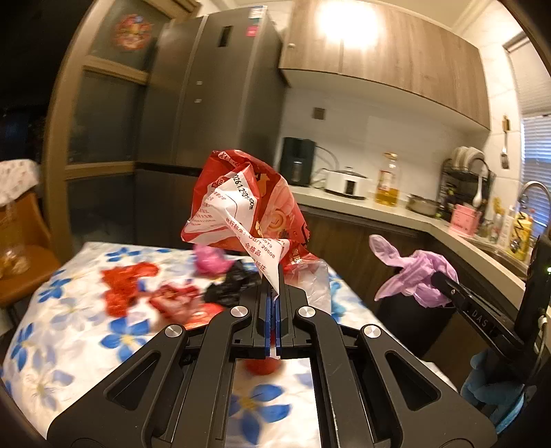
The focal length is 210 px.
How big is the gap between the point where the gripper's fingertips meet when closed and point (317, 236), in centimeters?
91.2

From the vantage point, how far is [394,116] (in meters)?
1.23

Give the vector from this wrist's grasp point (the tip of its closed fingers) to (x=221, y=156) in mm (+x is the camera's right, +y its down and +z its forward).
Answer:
(-35, -77, 5)

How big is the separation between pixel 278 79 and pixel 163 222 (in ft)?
3.70

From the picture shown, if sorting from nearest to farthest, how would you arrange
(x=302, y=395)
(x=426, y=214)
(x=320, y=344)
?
1. (x=320, y=344)
2. (x=302, y=395)
3. (x=426, y=214)

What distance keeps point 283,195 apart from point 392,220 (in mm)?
937

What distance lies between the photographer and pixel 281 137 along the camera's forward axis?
148.1 centimetres

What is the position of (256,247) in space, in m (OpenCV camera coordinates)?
(-0.008, 0.013, 0.099)

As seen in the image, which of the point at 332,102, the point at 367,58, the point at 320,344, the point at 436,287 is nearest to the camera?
the point at 320,344

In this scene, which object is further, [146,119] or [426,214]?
[426,214]

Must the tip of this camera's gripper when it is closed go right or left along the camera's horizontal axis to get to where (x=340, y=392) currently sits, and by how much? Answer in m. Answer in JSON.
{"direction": "right", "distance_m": 0.019}

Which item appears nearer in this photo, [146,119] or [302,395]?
[302,395]

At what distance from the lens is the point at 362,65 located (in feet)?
3.00

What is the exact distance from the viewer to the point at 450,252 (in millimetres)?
613

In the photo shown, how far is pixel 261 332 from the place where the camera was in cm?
7.3

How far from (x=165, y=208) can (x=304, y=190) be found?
0.79 metres

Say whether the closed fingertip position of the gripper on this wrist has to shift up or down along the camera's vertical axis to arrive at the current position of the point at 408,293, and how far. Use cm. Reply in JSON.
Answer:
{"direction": "down", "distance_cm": 4.7}

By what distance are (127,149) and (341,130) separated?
4.854 ft

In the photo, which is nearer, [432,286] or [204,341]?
[204,341]

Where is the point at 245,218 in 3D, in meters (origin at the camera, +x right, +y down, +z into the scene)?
(-0.015, -0.001, 0.111)

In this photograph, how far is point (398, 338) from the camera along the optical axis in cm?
36.8

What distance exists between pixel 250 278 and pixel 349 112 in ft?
4.69

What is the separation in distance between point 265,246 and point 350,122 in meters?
1.53

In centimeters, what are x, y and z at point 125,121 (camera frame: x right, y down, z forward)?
(-93.0, -61.5, 97.6)

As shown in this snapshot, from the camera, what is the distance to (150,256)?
484 millimetres

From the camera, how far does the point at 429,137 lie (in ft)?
3.88

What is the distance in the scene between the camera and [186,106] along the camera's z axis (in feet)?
2.92
